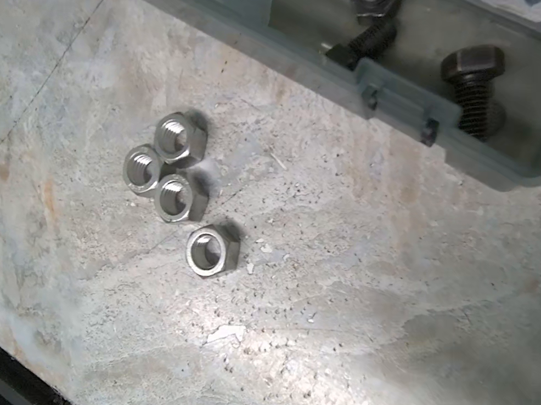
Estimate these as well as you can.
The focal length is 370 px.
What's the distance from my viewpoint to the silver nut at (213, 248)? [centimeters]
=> 19.0
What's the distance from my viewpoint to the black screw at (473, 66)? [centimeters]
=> 14.4
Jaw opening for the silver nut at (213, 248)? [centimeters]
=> 2.7
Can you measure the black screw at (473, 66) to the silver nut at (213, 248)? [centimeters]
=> 13.9
